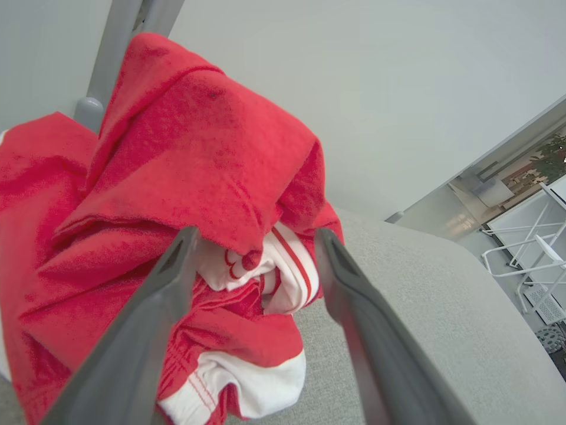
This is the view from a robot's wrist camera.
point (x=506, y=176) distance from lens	357.8 centimetres.
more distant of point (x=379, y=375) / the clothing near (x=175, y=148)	The clothing near (x=175, y=148).
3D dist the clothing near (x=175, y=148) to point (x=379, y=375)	11.6 centimetres.
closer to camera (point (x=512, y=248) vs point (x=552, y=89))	Point (x=552, y=89).
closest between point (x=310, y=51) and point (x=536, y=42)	Point (x=310, y=51).
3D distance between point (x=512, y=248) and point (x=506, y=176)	110.5 centimetres.
